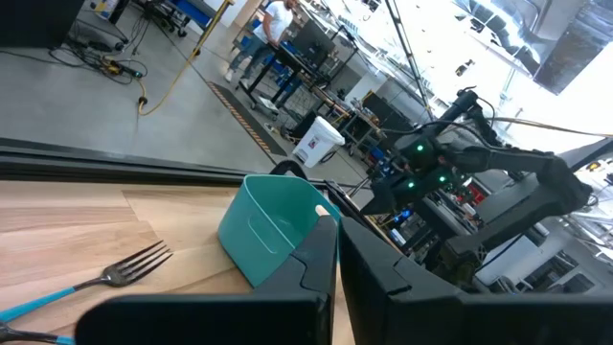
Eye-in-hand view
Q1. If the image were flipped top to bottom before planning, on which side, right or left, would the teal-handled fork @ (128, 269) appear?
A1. Left

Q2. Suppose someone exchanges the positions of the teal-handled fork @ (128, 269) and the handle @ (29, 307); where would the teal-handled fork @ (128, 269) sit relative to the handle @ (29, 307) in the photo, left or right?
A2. Left

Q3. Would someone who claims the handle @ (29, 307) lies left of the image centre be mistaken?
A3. No

